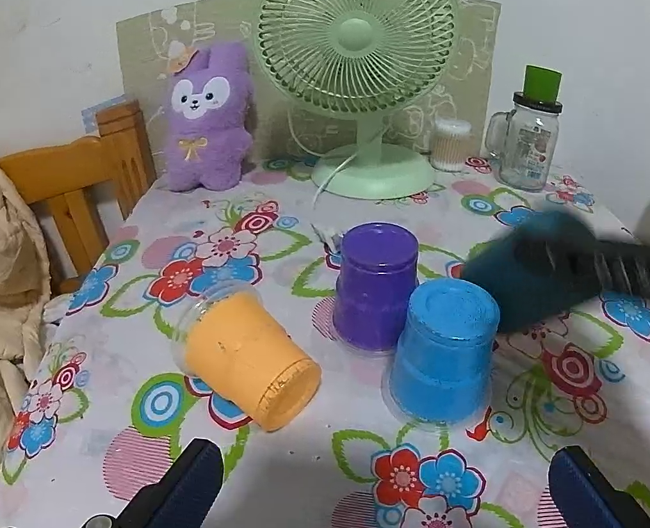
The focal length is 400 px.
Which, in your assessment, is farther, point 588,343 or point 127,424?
point 588,343

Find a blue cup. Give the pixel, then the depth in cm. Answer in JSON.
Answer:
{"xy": [446, 351], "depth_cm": 19.9}

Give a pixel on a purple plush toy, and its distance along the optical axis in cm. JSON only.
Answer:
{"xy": [209, 120], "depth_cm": 50.7}

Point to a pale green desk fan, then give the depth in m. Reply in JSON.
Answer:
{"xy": [360, 56], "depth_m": 0.360}

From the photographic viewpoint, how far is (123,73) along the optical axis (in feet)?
1.763

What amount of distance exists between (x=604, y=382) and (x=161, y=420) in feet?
1.124

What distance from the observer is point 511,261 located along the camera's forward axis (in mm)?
193

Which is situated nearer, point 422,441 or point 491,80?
point 422,441

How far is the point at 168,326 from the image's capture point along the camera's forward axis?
331 mm

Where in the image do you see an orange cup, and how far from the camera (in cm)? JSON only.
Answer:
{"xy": [251, 360], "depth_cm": 22.4}

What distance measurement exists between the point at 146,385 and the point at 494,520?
10.43 inches

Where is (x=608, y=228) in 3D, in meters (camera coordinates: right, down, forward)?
(0.382, -0.065, 0.440)

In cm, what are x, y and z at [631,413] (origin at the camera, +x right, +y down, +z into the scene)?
(23.1, 10.6, 21.7)

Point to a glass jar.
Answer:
[529, 139]

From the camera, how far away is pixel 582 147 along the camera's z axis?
615 millimetres

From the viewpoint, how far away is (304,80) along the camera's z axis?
1.288 ft

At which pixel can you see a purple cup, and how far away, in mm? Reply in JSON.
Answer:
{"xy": [376, 283], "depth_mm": 254}

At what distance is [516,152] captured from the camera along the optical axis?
0.501m

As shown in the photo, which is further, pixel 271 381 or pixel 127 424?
pixel 127 424

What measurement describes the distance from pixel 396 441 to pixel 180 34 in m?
0.620

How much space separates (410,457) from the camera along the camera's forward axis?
217 mm

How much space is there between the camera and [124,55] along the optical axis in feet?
1.706

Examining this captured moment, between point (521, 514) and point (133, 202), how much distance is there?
67.6cm
